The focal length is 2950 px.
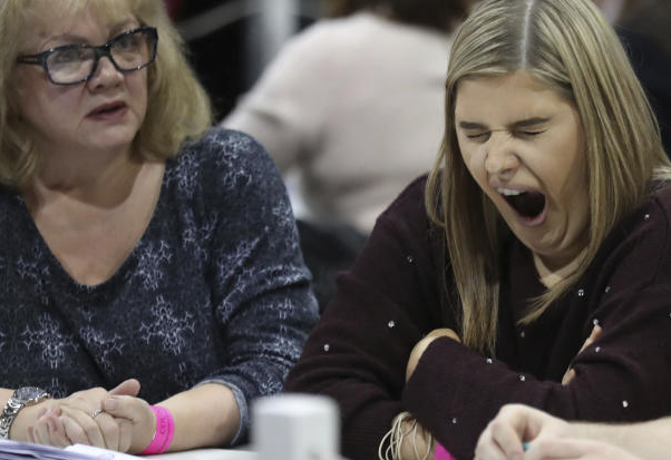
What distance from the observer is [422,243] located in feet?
13.7

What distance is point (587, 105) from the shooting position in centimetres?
376

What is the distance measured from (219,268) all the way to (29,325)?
1.06 ft

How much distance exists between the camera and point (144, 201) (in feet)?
15.1

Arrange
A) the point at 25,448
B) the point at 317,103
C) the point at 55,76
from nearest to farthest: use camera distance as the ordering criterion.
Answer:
the point at 25,448
the point at 55,76
the point at 317,103

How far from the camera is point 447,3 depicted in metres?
7.14

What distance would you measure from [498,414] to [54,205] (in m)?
1.39

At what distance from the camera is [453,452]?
12.4ft

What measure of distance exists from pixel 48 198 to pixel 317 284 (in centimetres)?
70

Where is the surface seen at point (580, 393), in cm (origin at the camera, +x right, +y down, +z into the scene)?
(30, 20, 366)

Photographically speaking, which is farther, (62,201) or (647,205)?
(62,201)

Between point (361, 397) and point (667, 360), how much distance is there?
48cm

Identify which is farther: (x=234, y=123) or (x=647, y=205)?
(x=234, y=123)

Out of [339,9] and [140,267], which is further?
[339,9]

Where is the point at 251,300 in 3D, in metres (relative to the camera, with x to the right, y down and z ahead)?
(-0.13, 0.11, 4.50)

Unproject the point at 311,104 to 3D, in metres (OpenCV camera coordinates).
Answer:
(-0.06, -0.31, 7.17)

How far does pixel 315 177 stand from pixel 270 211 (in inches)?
111

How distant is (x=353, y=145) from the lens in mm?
7212

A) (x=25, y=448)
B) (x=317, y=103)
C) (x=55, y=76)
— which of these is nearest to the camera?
(x=25, y=448)

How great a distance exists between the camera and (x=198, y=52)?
1124 centimetres

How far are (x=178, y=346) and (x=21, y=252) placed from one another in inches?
10.9

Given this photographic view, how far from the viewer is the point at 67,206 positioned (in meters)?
4.57

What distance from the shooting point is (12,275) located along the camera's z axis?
443cm
